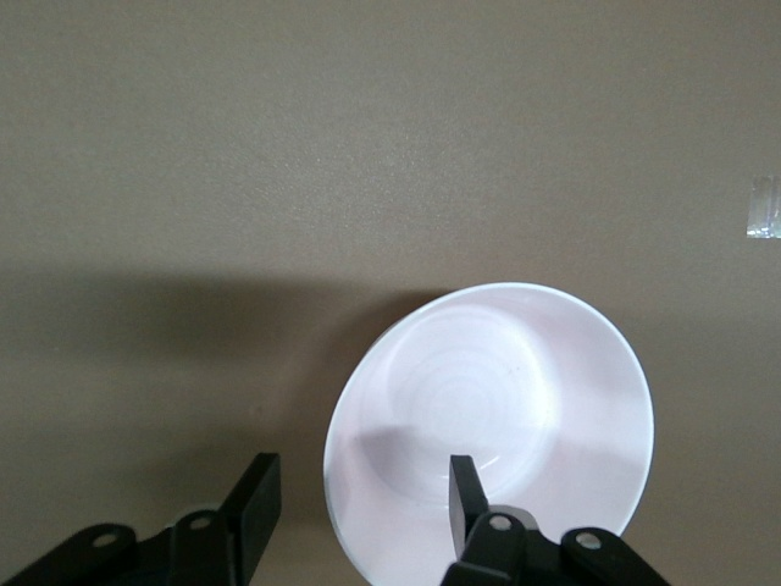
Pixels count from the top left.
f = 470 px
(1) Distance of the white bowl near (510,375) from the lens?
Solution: It's 0.20 m away.
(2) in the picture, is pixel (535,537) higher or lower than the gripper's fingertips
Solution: Pixel (535,537) is lower in the picture.
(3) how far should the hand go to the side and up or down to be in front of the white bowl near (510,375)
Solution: 0.06 m to the right and 0.03 m up in the tool frame.
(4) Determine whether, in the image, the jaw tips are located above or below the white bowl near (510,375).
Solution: The jaw tips appear below the white bowl near (510,375) in the image.
